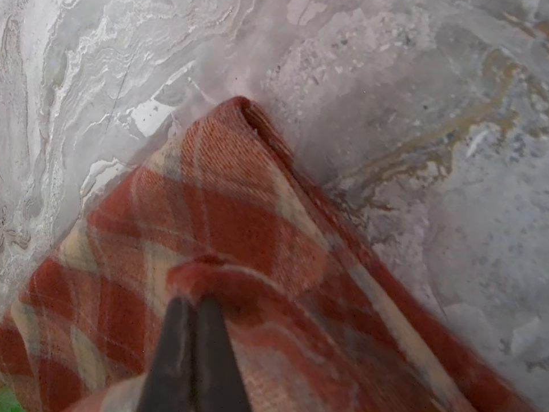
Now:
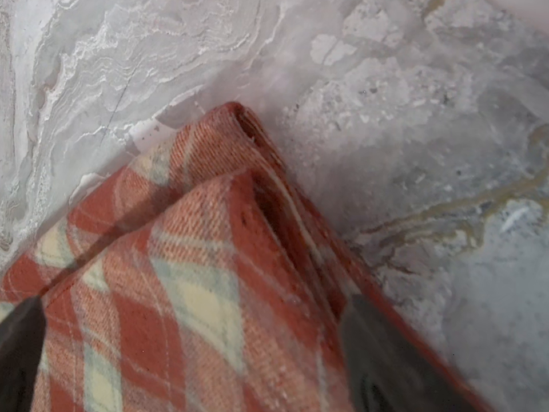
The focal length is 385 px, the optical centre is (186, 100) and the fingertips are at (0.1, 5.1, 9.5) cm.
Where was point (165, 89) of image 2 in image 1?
[161, 70]
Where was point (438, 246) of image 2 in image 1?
[412, 179]
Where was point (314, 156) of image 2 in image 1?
[297, 112]
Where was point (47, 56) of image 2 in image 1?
[54, 55]
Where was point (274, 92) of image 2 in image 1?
[257, 58]
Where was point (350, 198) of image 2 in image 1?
[331, 146]
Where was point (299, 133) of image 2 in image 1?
[282, 92]
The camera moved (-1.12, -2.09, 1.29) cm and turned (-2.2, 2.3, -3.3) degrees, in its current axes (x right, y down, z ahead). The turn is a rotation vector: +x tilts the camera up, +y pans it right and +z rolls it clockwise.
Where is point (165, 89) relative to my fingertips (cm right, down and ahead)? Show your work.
Same point in image 1: (161, 70)
Lens distortion: small
Corrected for the turn = (161, 70) rotated by (2.2, -2.3, 3.3) degrees = (148, 53)
Parallax in y = 53 - 89 = -36 px
Pixels from centre = 53 - 100 = -47 px
Depth = (focal length * move down - pixels from centre * move ahead) / parallax = (385 * (-2.09) - (-47) * 1.29) / (-36) = (-804.65 - (-60.63)) / (-36) = -744.02 / (-36) = 20.7 cm
Right of the camera = (x - centre x) * depth / focal length = (165 - 186) * 20.7 / 385 = -1.1 cm
Down from the camera = (y - centre y) * depth / focal length = (89 - 100) * 20.7 / 385 = -0.6 cm
Offset = (right, down, depth) - fingertips = (-1.1, -0.6, 20.7) - (0.1, 5.1, 9.5) = (-1.2, -5.7, 11.2) cm
If I closed now, would that point be between the fingertips? no
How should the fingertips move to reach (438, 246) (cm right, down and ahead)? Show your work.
Same point in image 1: (412, 179)
Lens distortion: small
Corrected for the turn = (412, 179) rotated by (2.2, -2.3, 3.3) degrees = (386, 174)
Parallax in y = 174 - 246 = -72 px
Pixels from centre = 174 - 100 = 74 px
Depth = (focal length * move down - pixels from centre * move ahead) / parallax = (385 * (-2.09) - 74 * 1.29) / (-72) = (-804.65 - 95.46) / (-72) = -900.11 / (-72) = 12.5 cm
Right of the camera ≈ 8.2 cm
Down from the camera ≈ 4.4 cm
Offset = (right, down, depth) - fingertips = (8.2, 4.4, 12.5) - (0.1, 5.1, 9.5) = (8.1, -0.7, 3.0) cm
If I closed now, would that point be between the fingertips? no
